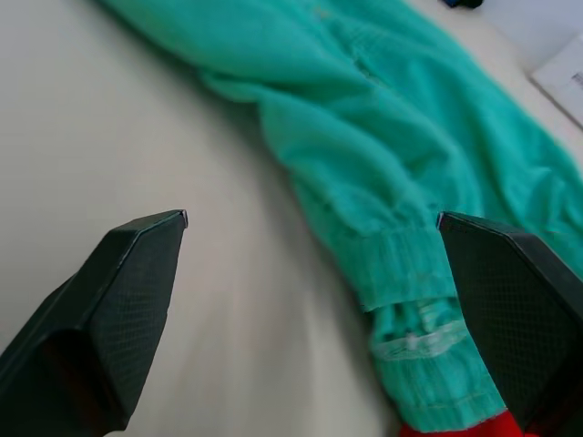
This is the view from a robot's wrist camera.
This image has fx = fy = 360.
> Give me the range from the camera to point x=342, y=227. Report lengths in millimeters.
~142 millimetres
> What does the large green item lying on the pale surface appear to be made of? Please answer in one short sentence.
It appears to be made of soft fabric.
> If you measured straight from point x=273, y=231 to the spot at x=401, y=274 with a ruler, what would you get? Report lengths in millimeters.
~52 millimetres
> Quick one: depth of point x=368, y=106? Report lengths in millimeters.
~163 millimetres
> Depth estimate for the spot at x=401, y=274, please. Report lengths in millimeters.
~131 millimetres
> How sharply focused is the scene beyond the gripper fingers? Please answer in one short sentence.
The scene beyond the gripper fingers is noticeably out of focus.
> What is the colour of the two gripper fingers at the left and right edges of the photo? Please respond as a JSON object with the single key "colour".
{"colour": "black"}
